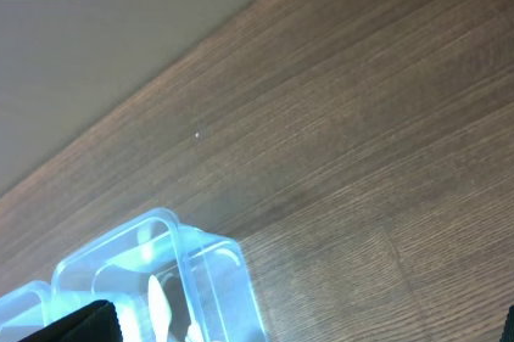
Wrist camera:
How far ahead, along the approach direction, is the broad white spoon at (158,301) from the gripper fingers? Estimated 22.4 centimetres.
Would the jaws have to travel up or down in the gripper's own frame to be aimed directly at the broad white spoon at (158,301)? It's down.
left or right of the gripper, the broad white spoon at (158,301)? Easy: left.
